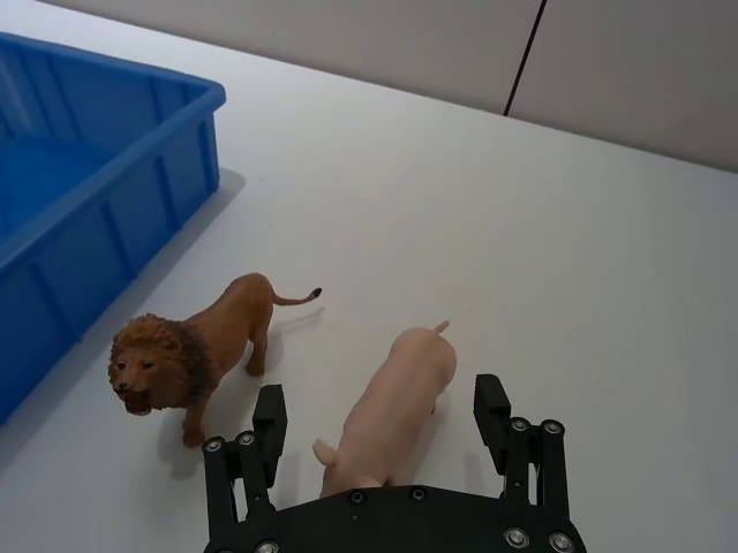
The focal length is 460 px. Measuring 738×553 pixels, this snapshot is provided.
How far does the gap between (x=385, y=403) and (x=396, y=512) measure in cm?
7.0

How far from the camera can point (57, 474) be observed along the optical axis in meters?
0.184

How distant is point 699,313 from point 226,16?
1.769 ft

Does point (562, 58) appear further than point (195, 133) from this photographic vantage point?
Yes

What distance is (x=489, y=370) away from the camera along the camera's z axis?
24.7 cm

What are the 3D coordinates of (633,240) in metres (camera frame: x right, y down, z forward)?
(0.208, -0.029, 0.350)

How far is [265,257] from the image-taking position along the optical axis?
0.289 metres

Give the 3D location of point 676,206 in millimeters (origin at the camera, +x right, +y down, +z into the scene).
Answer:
(271, -62, 393)

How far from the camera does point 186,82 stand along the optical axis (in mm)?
293

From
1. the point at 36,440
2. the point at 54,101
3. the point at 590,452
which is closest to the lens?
the point at 36,440

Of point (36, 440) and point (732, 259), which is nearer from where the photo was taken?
point (36, 440)

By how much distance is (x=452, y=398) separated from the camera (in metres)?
0.232

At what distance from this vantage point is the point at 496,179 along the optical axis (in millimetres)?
391

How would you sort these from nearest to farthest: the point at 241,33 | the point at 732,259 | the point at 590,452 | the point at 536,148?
the point at 590,452 → the point at 732,259 → the point at 536,148 → the point at 241,33

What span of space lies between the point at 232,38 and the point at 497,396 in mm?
525

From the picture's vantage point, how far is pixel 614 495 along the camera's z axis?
0.666 feet

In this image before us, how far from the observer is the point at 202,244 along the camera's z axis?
0.290 meters

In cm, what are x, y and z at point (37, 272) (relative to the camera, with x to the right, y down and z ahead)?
(-13.8, -0.2, 18.8)

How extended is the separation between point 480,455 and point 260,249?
179 millimetres

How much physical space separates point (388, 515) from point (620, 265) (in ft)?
0.953

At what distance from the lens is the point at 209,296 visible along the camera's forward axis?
260 millimetres

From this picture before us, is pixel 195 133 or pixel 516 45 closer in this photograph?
pixel 195 133

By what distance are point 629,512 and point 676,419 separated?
0.067m
